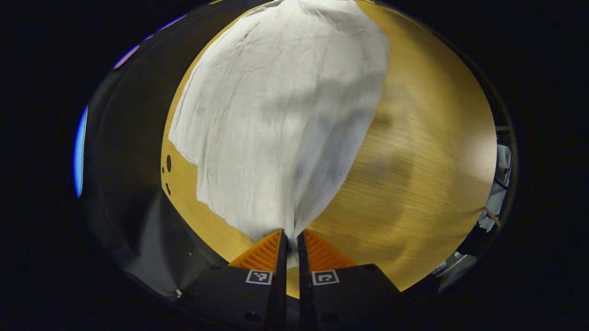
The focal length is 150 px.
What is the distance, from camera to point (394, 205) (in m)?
0.10

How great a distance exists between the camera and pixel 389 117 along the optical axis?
9.4 cm

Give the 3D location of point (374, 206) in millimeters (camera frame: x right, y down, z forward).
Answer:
(68, 36, 109)

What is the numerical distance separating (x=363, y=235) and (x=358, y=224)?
0.01 m

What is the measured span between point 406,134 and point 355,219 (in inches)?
3.72

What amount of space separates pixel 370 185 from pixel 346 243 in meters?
0.07

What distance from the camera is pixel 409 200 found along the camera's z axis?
0.303ft

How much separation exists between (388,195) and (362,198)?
23mm

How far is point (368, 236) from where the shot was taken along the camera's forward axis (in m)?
0.11

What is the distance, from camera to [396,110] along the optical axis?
9.0 cm

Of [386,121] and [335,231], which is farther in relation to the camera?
[335,231]

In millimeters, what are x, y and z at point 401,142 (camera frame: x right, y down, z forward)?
(85, -25, 93)

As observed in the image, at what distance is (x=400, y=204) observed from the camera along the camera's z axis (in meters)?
0.10

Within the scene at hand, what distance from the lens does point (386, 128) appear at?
0.10 metres

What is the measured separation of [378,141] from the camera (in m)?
0.10

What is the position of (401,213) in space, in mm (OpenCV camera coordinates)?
(92, 43, 96)

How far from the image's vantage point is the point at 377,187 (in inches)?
4.19

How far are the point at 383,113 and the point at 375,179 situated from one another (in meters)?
0.06

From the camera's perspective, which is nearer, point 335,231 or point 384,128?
point 384,128

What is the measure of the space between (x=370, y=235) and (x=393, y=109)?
0.13m
